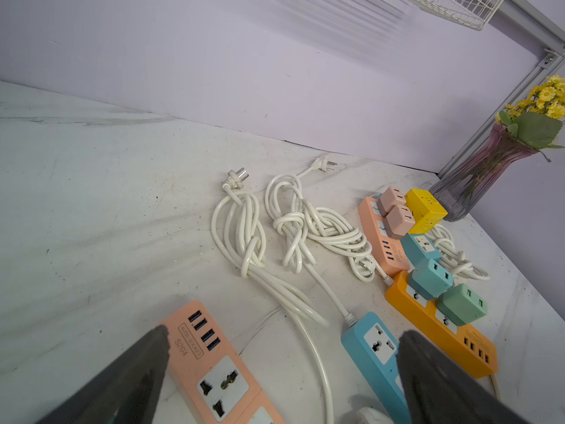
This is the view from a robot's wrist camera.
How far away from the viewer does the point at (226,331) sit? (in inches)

The point at (226,331) sits about 10.6 inches away.

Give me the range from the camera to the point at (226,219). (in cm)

Depth: 36.2 centimeters.

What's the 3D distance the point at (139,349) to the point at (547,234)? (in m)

0.840 meters

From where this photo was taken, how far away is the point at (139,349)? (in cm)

8.1 centimeters or so.

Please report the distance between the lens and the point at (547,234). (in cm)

Roughly 56.2 centimeters from the viewpoint.

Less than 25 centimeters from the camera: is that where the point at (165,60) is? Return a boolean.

false

